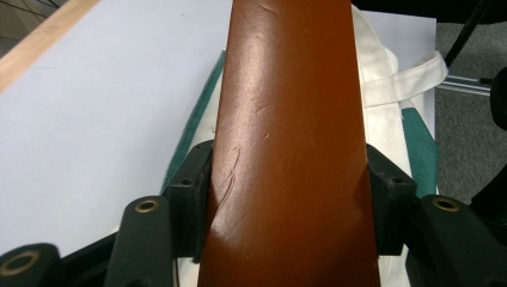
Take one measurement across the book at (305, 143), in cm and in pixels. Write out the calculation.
Actual size ≈ 4.9 cm
Edges: (214, 143), (365, 143)
Apparent size = 365 - 214 = 151 px
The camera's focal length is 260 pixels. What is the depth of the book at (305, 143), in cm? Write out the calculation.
Distance = focal length · actual size / apparent size = 260 · 4.9 / 151 = 8.4 cm
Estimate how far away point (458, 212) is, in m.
0.064
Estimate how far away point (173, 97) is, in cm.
29.7
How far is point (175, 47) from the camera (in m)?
0.343
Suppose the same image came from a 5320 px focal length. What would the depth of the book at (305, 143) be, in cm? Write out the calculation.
Distance = focal length · actual size / apparent size = 5320 · 4.9 / 151 = 172.6 cm
